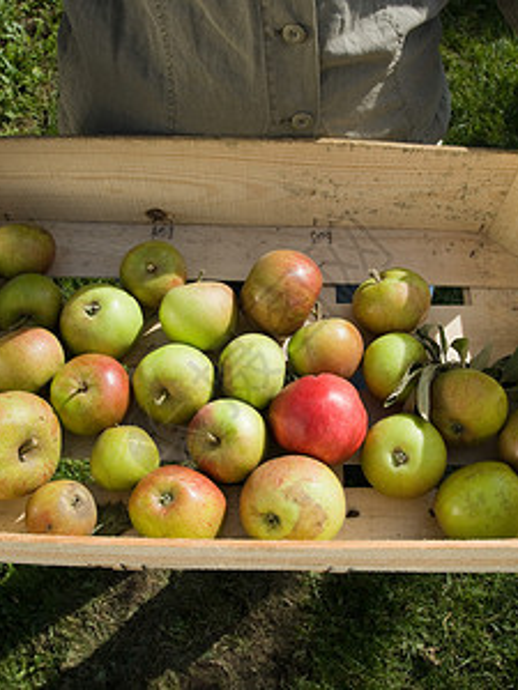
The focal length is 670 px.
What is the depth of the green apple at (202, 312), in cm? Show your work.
Edge pixels: (158, 316), (236, 316)
True span ≈ 6.1 cm
Span in the image = 236 − 158 = 78 px
Distance from the camera = focal length × true span ÷ span in the image = 670 × 6.1 ÷ 78 = 52.4 cm
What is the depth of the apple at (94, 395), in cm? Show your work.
Edge pixels: (88, 354), (88, 436)
True span ≈ 6.2 cm
Span in the image = 436 − 354 = 82 px
Distance from the camera = focal length × true span ÷ span in the image = 670 × 6.2 ÷ 82 = 50.7 cm
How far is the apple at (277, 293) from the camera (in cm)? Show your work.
Edge pixels: (302, 252), (263, 331)
True span ≈ 7.0 cm
Span in the image = √((302 − 263)² + (331 − 252)²) = 88 px
Distance from the camera = focal length × true span ÷ span in the image = 670 × 7.0 ÷ 88 = 53.3 cm
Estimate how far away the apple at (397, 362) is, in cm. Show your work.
Edge pixels: (366, 387), (416, 337)
True span ≈ 5.4 cm
Span in the image = √((416 − 366)² + (387 − 337)²) = 71 px
Distance from the camera = focal length × true span ÷ span in the image = 670 × 5.4 ÷ 71 = 51.0 cm
